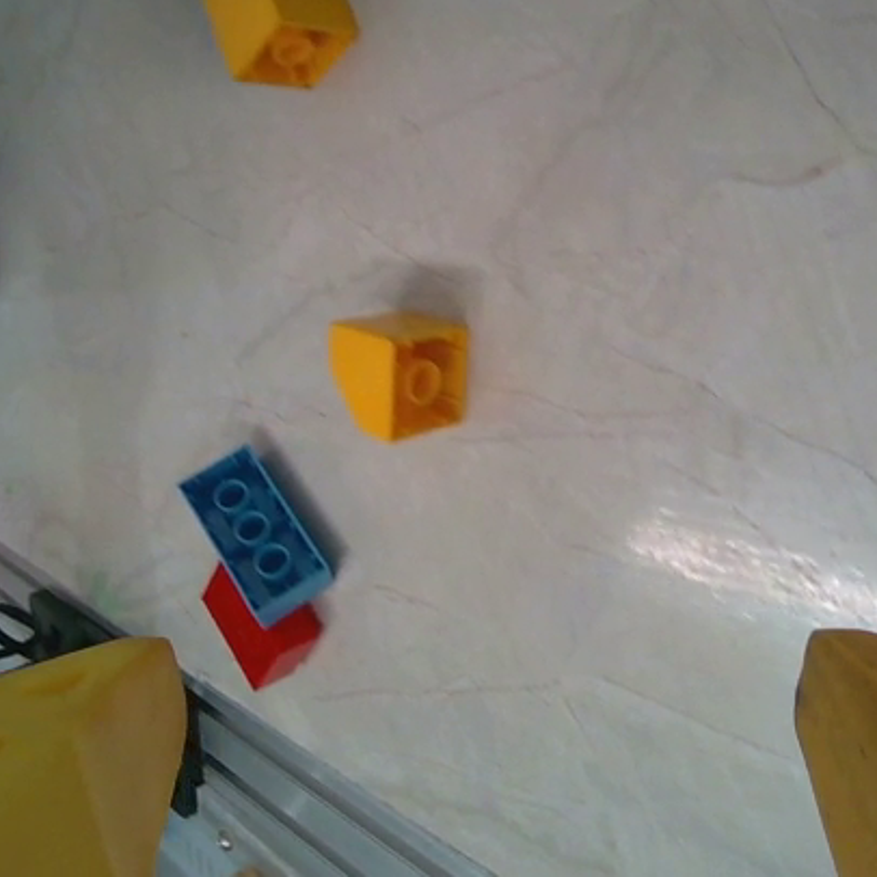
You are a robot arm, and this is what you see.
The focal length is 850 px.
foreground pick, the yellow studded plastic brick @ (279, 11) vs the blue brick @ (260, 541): the yellow studded plastic brick
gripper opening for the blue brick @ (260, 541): 0.032 metres
